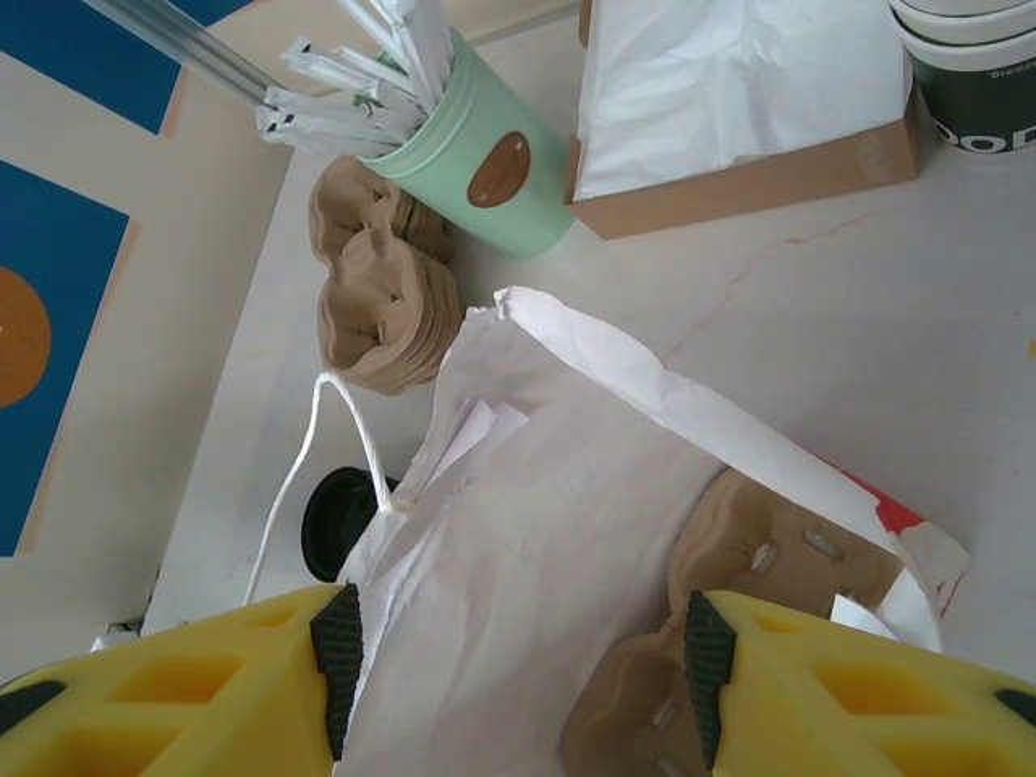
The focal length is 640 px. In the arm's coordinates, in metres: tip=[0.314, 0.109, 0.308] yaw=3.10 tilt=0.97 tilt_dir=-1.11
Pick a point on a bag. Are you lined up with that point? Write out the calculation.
Bag: pixel (570, 462)
Where the gripper would land if lowered vertically: (859, 615)
Offset right in the image ~ -0.073 m
Offset up in the image ~ 0.059 m
Image right, in the arm's axes = (cos(yaw), sin(yaw)) = (cos(3.10), sin(3.10)) = (-0.999, 0.042)
Image up, in the arm's axes = (-sin(yaw), cos(yaw)) = (-0.042, -0.999)
Move = offset right * image right + offset up * image up = -0.073 * (-0.999, 0.042) + 0.059 * (-0.042, -0.999) = (0.070, -0.062) m
New position = tip + move = (0.314, 0.109) + (0.070, -0.062) = (0.384, 0.047) m
Length of the move = sqrt(0.070**2 + (-0.062)**2) = 0.094 m
Lined up (within 0.02 m)? 0.094 >= 0.02, so no
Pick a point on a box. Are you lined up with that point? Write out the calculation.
Box: pixel (876, 157)
Where the gripper would land if lowered vertically: (859, 615)
Offset right in the image ~ 0.051 m
Offset up in the image ~ 0.236 m
Image right, in the arm's axes = (cos(yaw), sin(yaw)) = (cos(3.10), sin(3.10)) = (-0.999, 0.042)
Image up, in the arm's axes = (-sin(yaw), cos(yaw)) = (-0.042, -0.999)
Move = offset right * image right + offset up * image up = 0.051 * (-0.999, 0.042) + 0.236 * (-0.042, -0.999) = (-0.061, -0.234) m
New position = tip + move = (0.314, 0.109) + (-0.061, -0.234) = (0.253, -0.125) m
Length of the move = sqrt((-0.061)**2 + (-0.234)**2) = 0.242 m
Lined up (within 0.02 m)? 0.242 >= 0.02, so no
